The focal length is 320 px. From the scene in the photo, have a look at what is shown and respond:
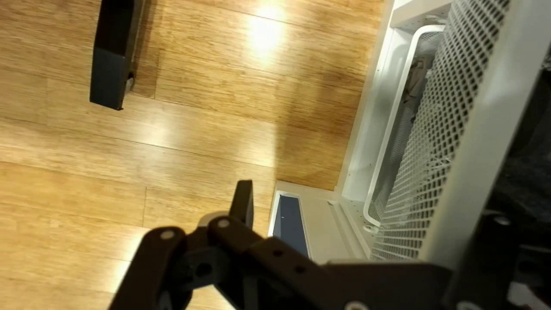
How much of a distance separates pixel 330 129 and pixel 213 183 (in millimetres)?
397

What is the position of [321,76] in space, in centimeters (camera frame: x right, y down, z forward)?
(12.5, -22.9, 89.6)

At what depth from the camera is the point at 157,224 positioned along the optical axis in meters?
1.024

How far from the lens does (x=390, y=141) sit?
0.689 m

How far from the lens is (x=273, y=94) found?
90.7cm

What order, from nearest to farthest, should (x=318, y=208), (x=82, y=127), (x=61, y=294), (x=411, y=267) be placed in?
(x=411, y=267) < (x=318, y=208) < (x=82, y=127) < (x=61, y=294)

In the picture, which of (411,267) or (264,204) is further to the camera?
(264,204)

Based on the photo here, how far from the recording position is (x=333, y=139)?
948 millimetres

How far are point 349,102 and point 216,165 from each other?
440 millimetres

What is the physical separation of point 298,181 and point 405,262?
888 millimetres

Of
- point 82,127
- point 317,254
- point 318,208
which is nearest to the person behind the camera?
point 317,254

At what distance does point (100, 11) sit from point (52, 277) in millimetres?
907

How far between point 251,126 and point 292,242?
0.394 m

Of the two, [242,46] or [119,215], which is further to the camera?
[119,215]

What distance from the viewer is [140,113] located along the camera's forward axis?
3.011ft

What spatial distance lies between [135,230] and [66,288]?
13.71 inches

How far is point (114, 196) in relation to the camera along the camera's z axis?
99.3 centimetres

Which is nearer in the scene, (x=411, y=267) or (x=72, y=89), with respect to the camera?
(x=411, y=267)

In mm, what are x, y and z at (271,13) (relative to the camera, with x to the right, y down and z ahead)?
(-17, -384, 848)

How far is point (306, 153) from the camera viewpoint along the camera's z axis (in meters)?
0.958

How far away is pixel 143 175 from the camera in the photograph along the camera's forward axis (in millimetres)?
974

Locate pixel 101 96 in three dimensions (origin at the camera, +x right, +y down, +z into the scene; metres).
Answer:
(-0.433, -0.150, 0.779)

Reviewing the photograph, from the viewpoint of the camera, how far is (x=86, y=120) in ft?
3.019
